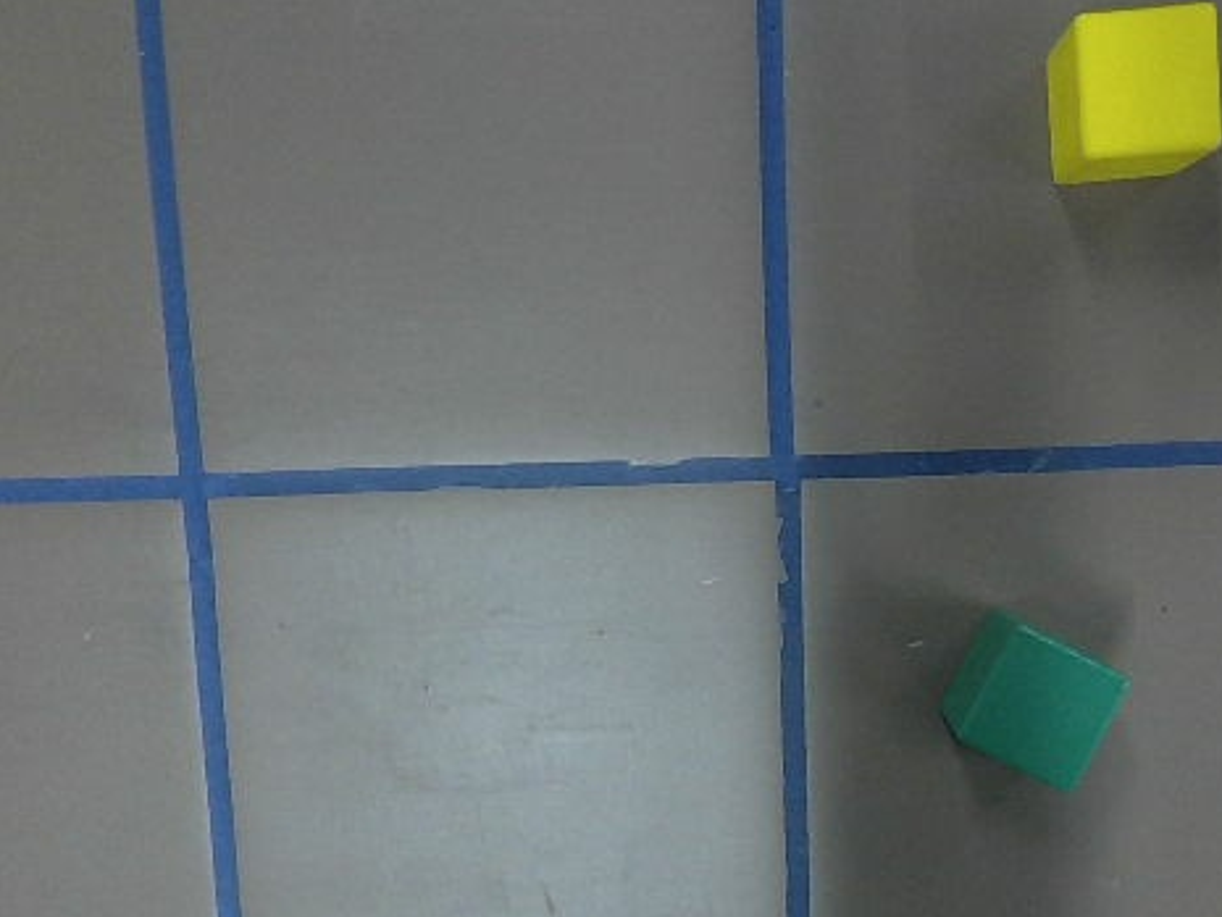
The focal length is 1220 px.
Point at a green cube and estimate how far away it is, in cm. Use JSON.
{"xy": [1034, 702], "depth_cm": 45.2}
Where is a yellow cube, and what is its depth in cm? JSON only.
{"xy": [1133, 90], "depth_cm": 42.6}
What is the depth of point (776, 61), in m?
0.470
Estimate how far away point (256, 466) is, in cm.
48.9
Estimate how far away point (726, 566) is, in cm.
49.6
